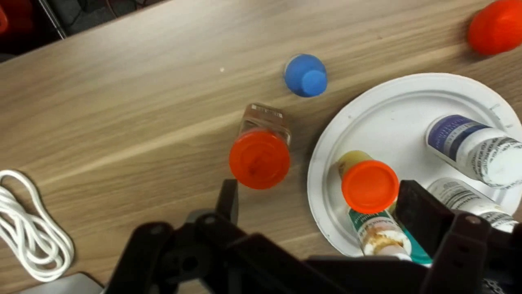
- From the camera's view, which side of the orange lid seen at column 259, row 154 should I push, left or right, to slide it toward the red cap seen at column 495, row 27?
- Left
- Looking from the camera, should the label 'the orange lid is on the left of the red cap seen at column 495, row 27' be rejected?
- No
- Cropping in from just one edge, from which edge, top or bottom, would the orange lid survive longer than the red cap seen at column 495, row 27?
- Top
